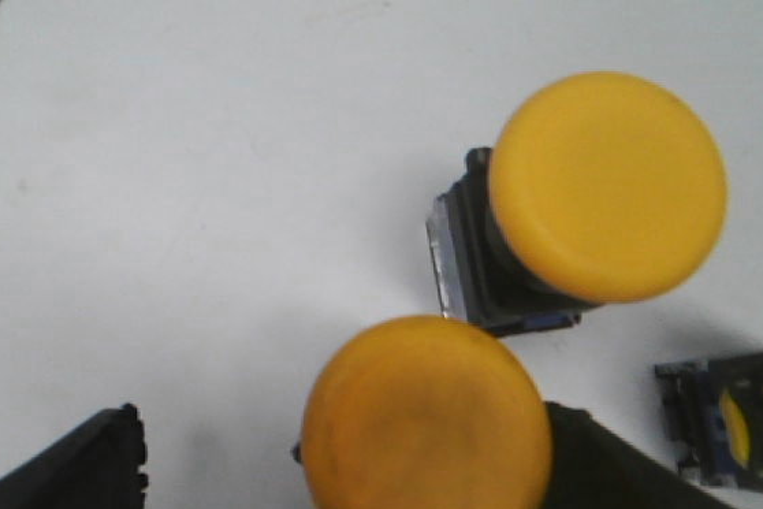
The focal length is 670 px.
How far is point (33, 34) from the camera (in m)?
0.19
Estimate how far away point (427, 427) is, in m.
0.10
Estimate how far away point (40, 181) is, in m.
0.18
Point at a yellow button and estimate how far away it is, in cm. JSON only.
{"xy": [609, 178], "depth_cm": 10.9}
